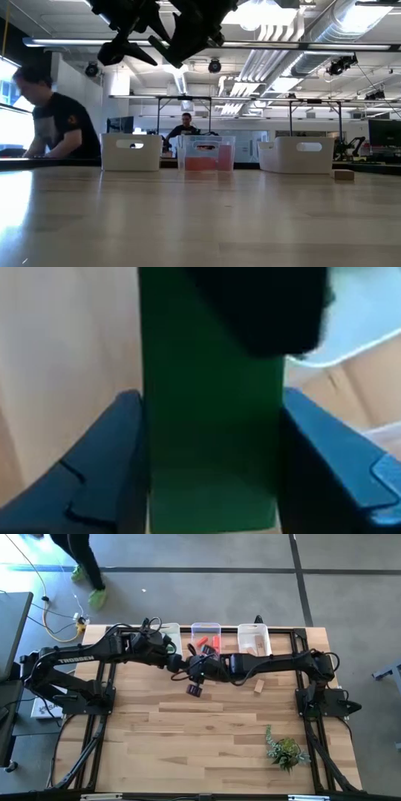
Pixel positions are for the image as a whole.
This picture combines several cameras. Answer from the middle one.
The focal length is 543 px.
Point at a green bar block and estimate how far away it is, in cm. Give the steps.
Position in the image: (209, 446)
Edges: (145, 376), (283, 371)
Apparent size = sqrt((283 - 145)**2 + (376 - 371)**2) = 138 px
Real size ~ 2.4 cm
Distance from the camera = focal length * real size / apparent size = 543 * 2.4 / 138 = 9.4 cm
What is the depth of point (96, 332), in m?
0.349
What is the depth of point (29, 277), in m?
0.356
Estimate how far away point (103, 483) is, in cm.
6.8
